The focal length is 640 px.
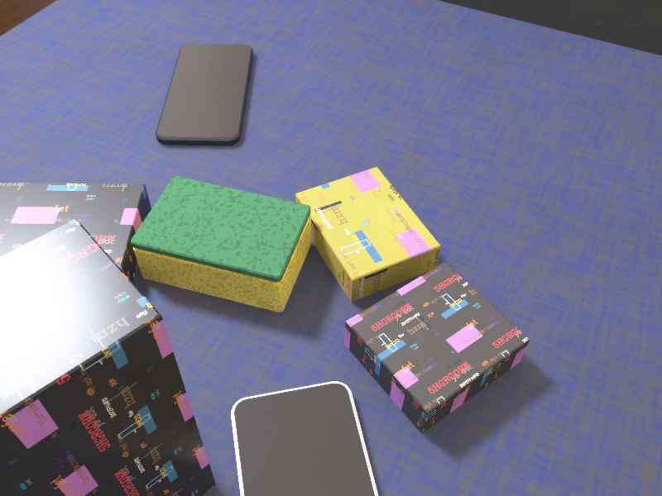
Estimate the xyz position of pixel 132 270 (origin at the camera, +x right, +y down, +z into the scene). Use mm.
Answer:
(-135, 16, 435)

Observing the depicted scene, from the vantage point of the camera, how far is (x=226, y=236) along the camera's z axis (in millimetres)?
413

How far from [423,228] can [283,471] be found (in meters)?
0.187

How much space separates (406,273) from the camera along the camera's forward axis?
1.421 feet

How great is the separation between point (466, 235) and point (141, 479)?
28.4cm

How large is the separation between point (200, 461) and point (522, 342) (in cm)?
19.5

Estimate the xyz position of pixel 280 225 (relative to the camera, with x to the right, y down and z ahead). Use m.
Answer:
(-0.034, -0.015, 0.420)

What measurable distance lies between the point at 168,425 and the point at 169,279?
16.8 cm

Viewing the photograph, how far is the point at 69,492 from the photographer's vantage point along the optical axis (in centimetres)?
25.0

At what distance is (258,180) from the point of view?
504mm

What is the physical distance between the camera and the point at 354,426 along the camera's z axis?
1.183ft

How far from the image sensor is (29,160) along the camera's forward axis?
20.28 inches

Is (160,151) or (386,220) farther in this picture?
(160,151)

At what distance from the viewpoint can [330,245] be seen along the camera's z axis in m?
0.427

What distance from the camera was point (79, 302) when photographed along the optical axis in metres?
0.227

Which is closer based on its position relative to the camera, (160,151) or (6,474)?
(6,474)

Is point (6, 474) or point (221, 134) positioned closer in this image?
point (6, 474)
